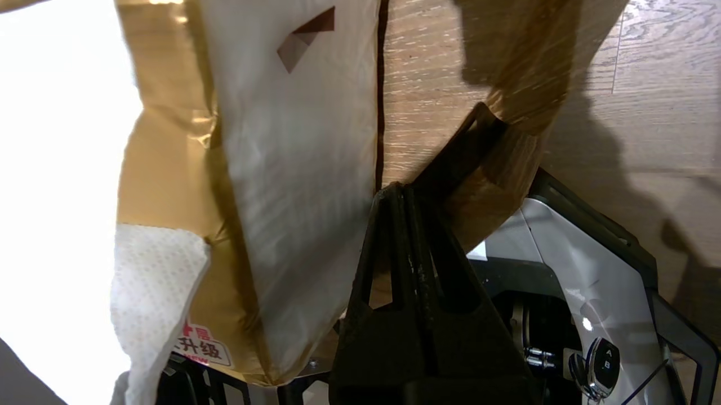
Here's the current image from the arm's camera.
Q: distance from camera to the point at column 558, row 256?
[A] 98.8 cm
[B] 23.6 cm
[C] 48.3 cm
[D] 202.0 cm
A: [C] 48.3 cm
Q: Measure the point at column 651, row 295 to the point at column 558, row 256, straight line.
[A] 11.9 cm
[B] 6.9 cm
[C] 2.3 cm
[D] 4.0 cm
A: [A] 11.9 cm
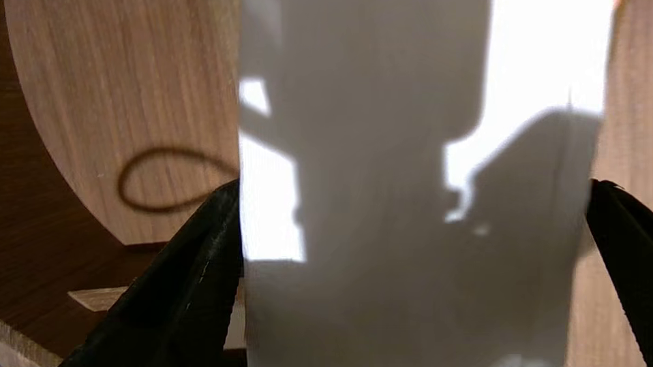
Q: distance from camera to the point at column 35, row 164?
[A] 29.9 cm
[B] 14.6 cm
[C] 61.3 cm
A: [A] 29.9 cm
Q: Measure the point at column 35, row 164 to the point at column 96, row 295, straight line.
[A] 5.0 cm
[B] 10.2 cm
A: [B] 10.2 cm
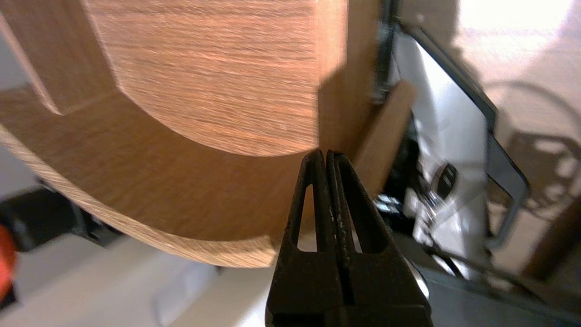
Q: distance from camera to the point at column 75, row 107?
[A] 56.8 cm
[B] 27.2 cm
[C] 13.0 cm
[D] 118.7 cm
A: [B] 27.2 cm
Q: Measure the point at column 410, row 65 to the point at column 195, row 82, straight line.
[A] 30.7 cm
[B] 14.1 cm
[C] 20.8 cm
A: [A] 30.7 cm
